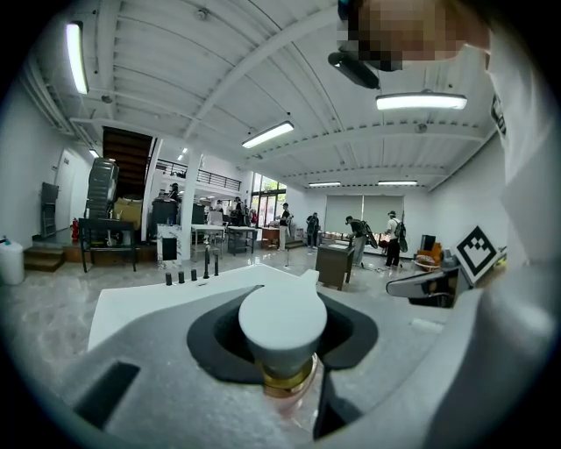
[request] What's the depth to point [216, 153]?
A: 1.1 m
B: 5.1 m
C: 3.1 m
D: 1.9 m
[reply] C
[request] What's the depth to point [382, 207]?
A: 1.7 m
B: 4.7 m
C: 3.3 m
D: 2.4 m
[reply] B
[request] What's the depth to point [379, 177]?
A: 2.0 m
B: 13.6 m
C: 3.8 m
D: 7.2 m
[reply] C
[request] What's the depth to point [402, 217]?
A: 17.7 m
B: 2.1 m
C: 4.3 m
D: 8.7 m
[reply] C
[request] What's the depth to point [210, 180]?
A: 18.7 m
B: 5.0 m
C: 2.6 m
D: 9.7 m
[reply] B
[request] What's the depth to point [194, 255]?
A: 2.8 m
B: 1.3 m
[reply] A
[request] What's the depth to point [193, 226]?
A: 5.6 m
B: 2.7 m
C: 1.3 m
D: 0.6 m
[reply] B
